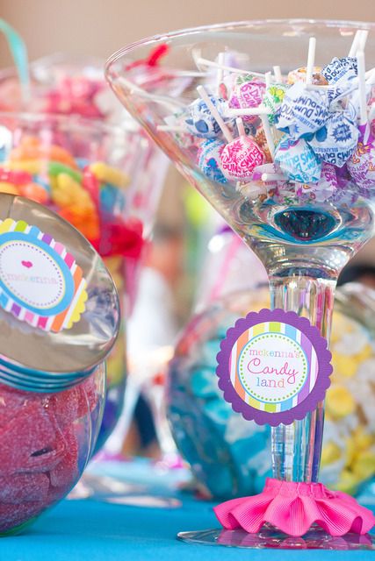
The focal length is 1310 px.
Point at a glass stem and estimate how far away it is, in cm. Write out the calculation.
Location: (308, 429)
Edge pixels: (298, 480), (305, 272)
Span in the image = sqrt((305 - 298)^2 + (480 - 272)^2) = 208 px
Real span ≈ 12.3 cm
Depth = focal length * real span / span in the image = 1310 * 12.3 / 208 = 77.5 cm
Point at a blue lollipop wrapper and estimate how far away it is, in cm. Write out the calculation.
Location: (302, 111)
Edge pixels: (284, 131), (320, 91)
Span in the image = sqrt((320 - 284)^2 + (131 - 91)^2) = 54 px
Real span ≈ 2.9 cm
Depth = focal length * real span / span in the image = 1310 * 2.9 / 54 = 70.4 cm
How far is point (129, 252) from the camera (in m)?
1.029
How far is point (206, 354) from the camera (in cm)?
99.2
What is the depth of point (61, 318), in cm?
72.9
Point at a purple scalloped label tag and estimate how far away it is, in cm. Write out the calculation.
Location: (274, 366)
Edge pixels: (262, 309), (285, 423)
Span in the image = sqrt((285 - 262)^2 + (423 - 309)^2) = 116 px
Real span ≈ 6.7 cm
Depth = focal length * real span / span in the image = 1310 * 6.7 / 116 = 75.7 cm
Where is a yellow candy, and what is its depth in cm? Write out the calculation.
Location: (71, 195)
Edge pixels: (56, 182), (90, 209)
Span in the image = sqrt((90 - 56)^2 + (209 - 182)^2) = 43 px
Real span ≈ 3.2 cm
Depth = focal length * real span / span in the image = 1310 * 3.2 / 43 = 97.5 cm
